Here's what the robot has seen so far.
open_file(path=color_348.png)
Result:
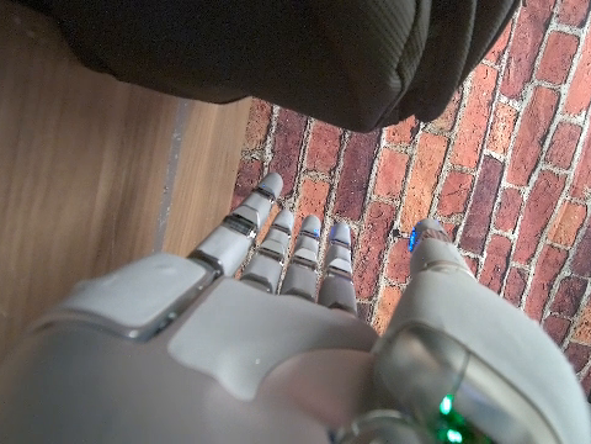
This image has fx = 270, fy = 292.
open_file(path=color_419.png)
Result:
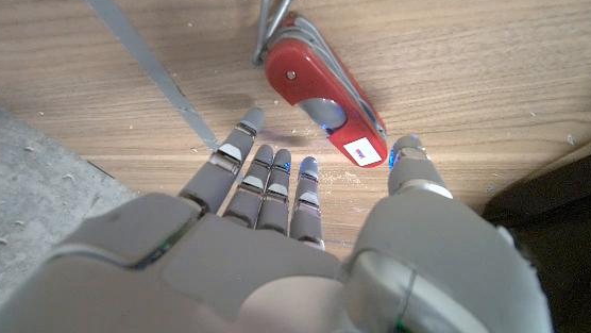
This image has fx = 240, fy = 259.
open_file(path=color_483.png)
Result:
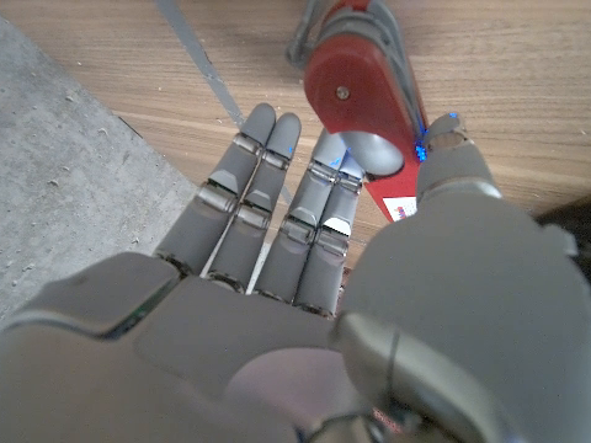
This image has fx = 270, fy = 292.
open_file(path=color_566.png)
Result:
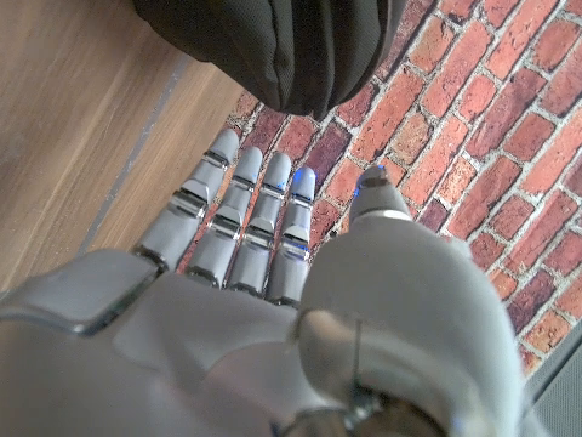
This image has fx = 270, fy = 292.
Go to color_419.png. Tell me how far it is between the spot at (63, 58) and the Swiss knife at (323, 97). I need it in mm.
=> 201
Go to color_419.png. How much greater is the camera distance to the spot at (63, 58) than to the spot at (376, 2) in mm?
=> 62
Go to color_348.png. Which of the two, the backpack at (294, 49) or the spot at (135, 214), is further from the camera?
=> spot at (135, 214)
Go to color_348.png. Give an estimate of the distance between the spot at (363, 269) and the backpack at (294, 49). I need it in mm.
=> 510
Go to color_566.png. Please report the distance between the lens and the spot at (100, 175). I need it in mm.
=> 287
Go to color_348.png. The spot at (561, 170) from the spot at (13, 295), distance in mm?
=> 790
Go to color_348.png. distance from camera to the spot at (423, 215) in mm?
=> 538
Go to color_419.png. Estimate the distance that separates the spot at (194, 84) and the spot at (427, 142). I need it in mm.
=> 191
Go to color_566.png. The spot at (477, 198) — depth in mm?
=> 628
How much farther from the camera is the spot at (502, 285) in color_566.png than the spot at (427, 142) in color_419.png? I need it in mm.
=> 450
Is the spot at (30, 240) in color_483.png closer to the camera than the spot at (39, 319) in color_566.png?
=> No.
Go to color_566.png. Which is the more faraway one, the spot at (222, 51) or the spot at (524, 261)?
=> spot at (524, 261)
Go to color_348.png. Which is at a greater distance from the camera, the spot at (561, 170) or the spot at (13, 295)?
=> spot at (561, 170)
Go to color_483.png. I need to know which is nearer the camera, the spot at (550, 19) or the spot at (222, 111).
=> spot at (550, 19)
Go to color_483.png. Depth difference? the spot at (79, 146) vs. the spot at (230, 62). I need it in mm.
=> 134
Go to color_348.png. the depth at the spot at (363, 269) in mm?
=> 555
